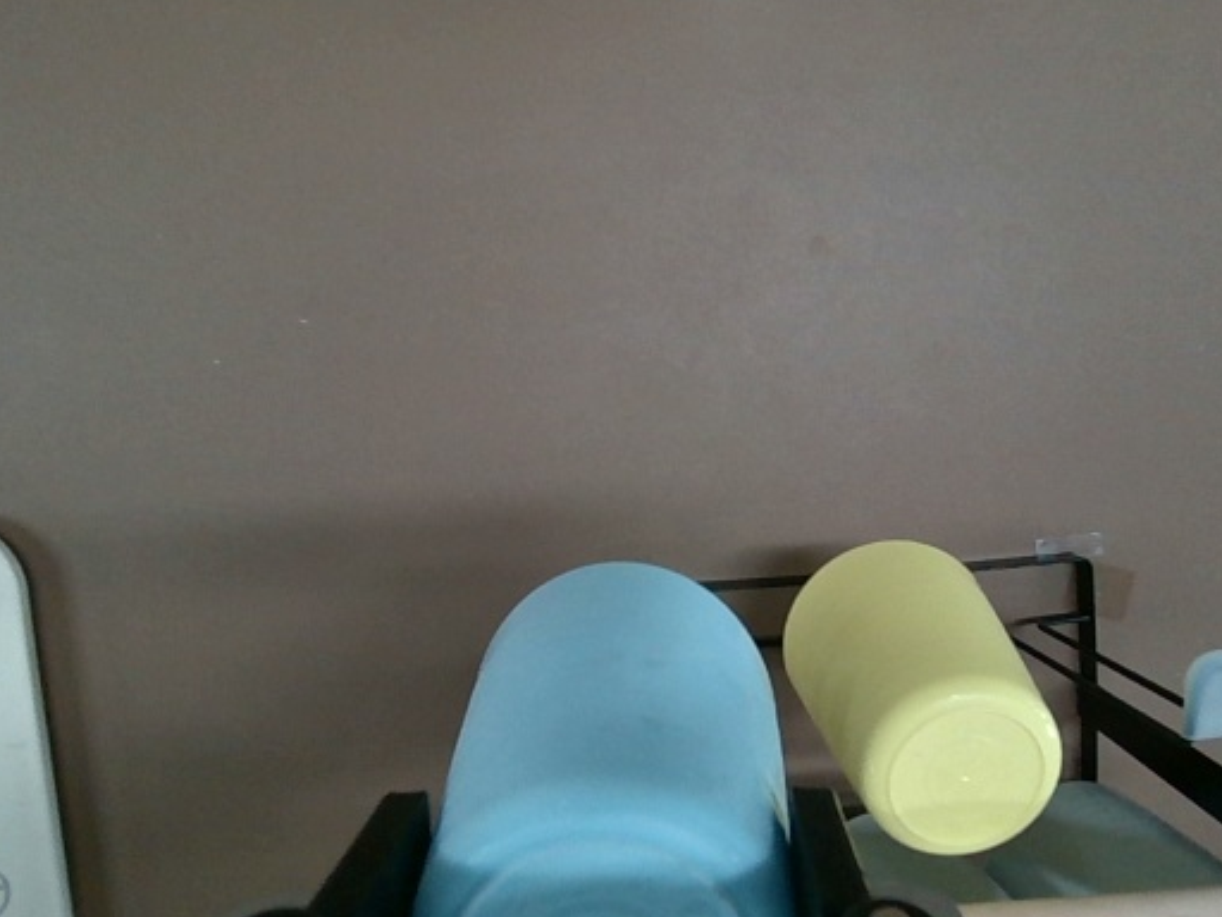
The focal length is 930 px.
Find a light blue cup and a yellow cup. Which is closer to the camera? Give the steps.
Light blue cup: pixel (605, 901), depth ≈ 12.2 cm
Yellow cup: pixel (917, 691), depth ≈ 24.4 cm
Compare the depths: 12.2 < 24.4
Closer to the camera: light blue cup
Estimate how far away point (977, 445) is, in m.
0.408
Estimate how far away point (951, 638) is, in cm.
26.2
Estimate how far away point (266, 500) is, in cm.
39.4
